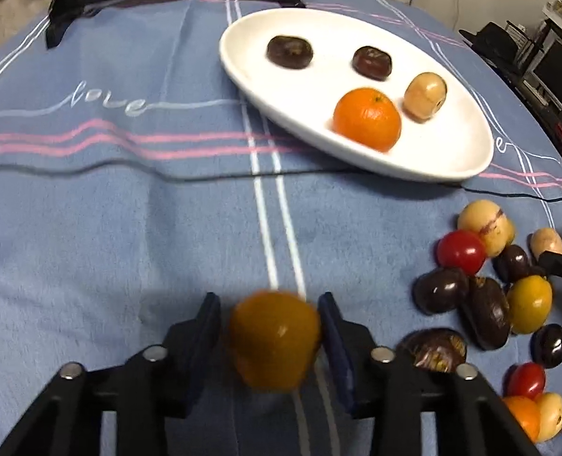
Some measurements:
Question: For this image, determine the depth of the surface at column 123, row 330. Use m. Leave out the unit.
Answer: 0.110

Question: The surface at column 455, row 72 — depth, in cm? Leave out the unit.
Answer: 32.0

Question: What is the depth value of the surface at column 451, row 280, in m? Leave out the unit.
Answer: 0.135

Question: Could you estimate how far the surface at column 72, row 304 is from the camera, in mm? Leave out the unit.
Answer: 107

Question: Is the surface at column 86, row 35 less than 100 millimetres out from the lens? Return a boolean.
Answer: false

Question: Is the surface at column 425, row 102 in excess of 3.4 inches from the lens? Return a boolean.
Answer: true

